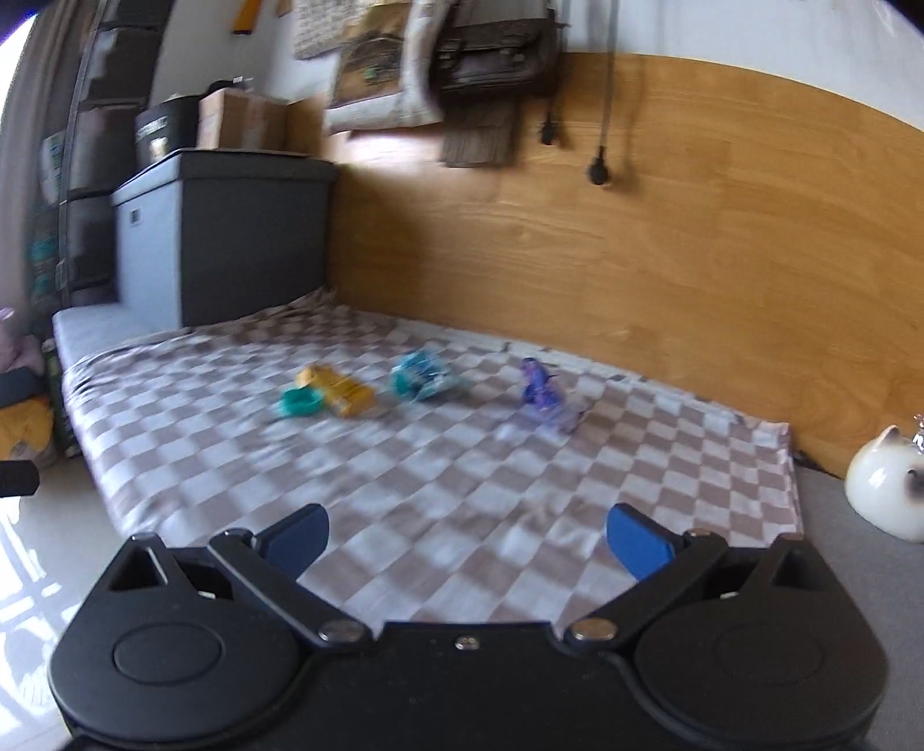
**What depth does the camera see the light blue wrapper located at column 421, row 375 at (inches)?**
20.8 in, roughly.

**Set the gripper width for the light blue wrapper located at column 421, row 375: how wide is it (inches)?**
2.9 in or so.

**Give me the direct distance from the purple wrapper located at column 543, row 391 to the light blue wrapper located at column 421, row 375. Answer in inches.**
My estimate is 6.0 in.

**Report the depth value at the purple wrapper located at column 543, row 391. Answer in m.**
That's 0.482 m.

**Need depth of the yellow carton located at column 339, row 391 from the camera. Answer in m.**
Roughly 0.480 m from the viewpoint.

